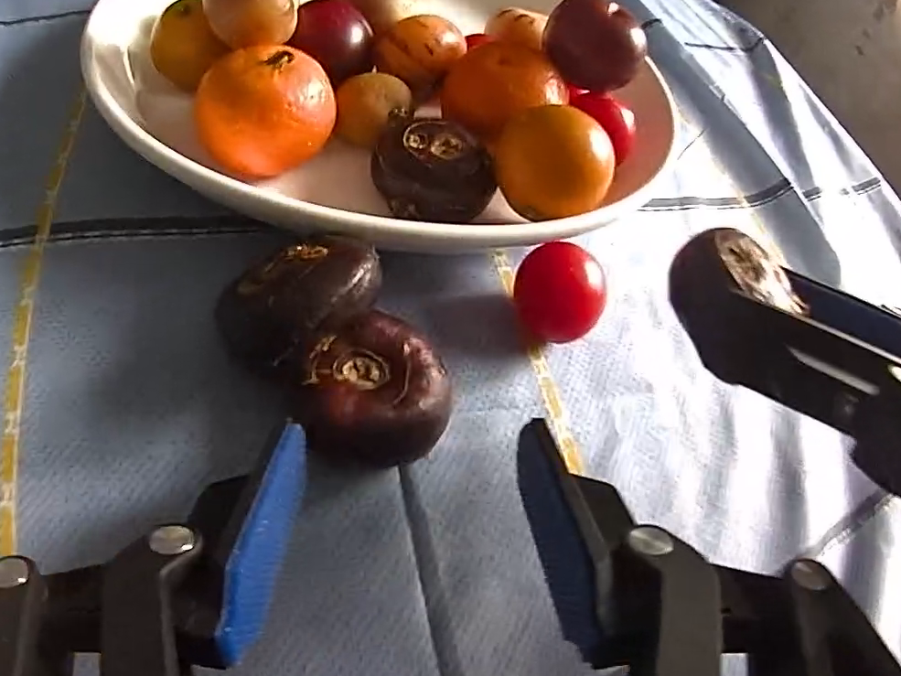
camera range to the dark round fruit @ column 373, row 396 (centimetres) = 13.2
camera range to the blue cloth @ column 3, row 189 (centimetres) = 16.4
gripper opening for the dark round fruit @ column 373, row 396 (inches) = 1.5
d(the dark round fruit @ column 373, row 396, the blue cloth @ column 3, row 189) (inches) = 6.2
